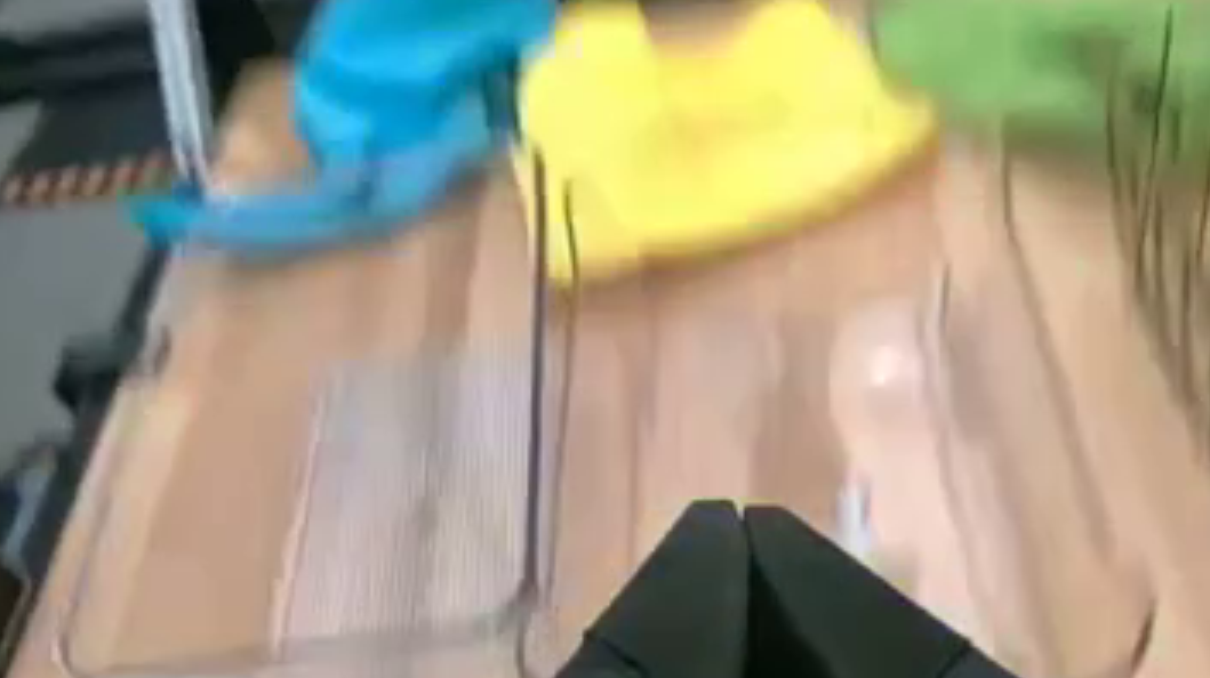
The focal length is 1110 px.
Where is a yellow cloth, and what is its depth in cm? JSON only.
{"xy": [711, 142], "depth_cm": 53.7}
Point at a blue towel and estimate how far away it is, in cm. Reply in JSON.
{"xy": [426, 22], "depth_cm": 61.5}
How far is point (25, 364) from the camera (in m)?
1.825
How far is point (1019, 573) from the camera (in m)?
0.396
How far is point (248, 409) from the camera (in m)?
0.530
